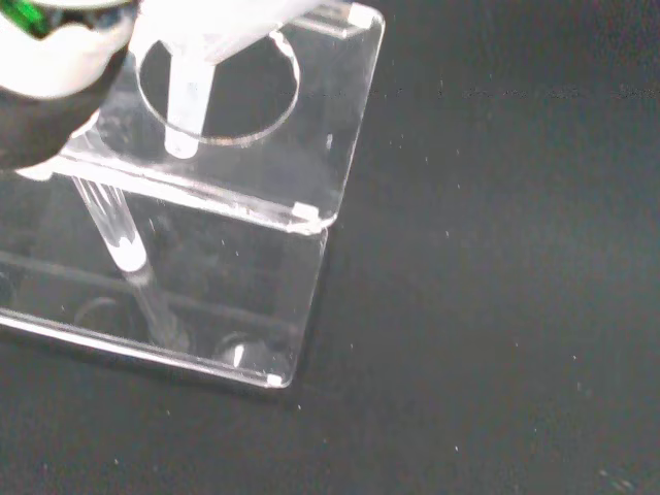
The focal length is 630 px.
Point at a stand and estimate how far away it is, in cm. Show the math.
Pixel: (211, 201)
Edge pixels: (72, 138), (339, 204)
Size in pixels = sqrt((339 - 72)^2 + (204 - 138)^2) = 275 px
Actual size ≈ 7.6 cm
Distance = focal length * actual size / size in pixels = 630 * 7.6 / 275 = 17.4 cm
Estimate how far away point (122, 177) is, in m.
0.176
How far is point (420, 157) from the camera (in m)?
0.393
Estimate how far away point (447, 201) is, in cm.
38.3
